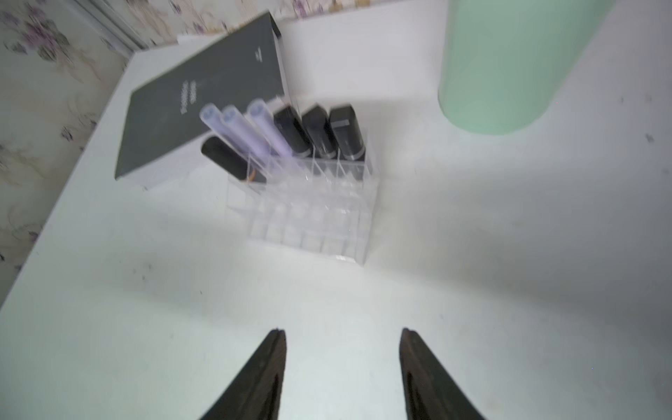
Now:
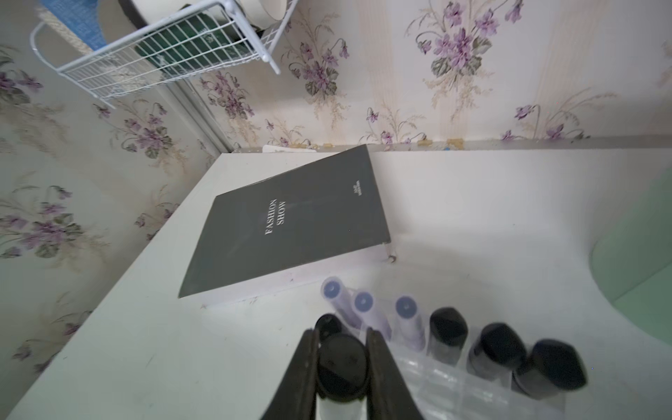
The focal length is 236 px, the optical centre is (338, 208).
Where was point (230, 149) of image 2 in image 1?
[143, 46]
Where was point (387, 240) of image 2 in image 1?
[282, 94]
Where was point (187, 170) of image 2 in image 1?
[101, 76]
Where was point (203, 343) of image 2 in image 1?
[151, 213]
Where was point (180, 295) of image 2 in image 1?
[116, 176]
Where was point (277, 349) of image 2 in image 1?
[209, 201]
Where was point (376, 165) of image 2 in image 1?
[286, 35]
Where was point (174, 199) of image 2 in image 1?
[97, 109]
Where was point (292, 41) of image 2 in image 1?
out of view
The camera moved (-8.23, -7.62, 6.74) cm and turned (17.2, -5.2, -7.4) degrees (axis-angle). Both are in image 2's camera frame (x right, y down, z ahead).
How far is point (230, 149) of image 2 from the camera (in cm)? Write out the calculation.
Match in image 1: (143, 46)
Lens distortion: small, but non-square pixels can throw off triangulation
Depth by eye ≈ 61.7 cm
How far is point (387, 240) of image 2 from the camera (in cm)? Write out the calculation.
Match in image 1: (282, 94)
Lens distortion: small, but non-square pixels can throw off triangulation
Depth by eye ≈ 24.7 cm
